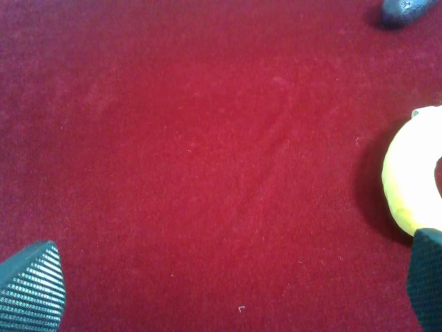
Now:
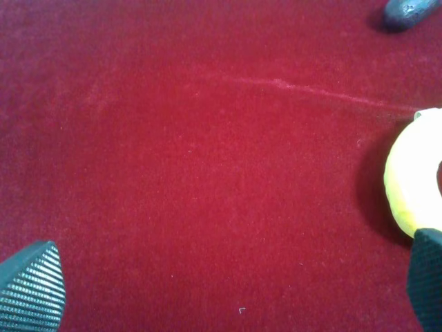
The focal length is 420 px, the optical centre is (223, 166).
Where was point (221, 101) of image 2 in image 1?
[220, 100]
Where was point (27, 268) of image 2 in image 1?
on the gripper
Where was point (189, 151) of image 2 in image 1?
[188, 150]
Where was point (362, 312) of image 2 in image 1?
[361, 310]
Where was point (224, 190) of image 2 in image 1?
[223, 189]
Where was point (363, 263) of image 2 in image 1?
[362, 261]
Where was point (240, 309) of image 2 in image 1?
[240, 308]
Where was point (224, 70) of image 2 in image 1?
[223, 69]
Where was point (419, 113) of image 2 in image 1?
[417, 111]
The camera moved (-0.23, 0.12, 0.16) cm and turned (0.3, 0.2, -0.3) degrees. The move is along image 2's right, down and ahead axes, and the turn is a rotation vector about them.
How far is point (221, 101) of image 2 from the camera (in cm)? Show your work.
Match in image 1: (220, 100)
Lens distortion: small
With the camera's turn undone = (220, 100) rotated by (-0.3, -0.2, 0.3) degrees = (219, 102)
Parallax in x = 219 − 221 = -2 px, too small to triangulate
Depth ≈ 47.0 cm
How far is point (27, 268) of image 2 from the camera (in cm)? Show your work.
Match in image 1: it moves with the camera, so can't triangulate
Depth ≈ 10.1 cm
